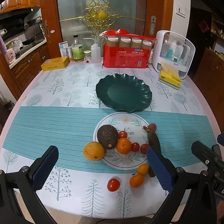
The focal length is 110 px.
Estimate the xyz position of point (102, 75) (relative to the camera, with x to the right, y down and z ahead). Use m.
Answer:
(-0.046, -0.199, 0.547)

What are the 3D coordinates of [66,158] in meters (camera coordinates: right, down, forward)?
(-0.131, 0.137, 0.272)

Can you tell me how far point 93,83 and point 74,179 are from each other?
0.418 meters

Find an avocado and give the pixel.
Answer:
(107, 136)

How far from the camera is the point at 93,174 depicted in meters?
0.251

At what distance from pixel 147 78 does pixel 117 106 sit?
0.980 feet

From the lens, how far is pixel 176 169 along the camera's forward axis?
67mm

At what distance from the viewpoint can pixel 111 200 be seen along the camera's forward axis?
0.207 m

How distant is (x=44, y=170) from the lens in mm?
69

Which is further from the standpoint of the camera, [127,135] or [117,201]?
[127,135]

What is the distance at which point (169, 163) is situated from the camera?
0.075 m

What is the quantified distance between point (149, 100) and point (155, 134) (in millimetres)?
157

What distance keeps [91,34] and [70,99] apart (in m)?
0.549

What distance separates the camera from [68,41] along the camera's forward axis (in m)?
0.614

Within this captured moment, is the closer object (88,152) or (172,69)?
(88,152)

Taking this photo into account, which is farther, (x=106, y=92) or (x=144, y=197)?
(x=106, y=92)

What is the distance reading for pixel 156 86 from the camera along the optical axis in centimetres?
51.7

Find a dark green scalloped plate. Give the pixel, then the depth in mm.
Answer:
[124,91], 459 mm

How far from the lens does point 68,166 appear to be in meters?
0.258
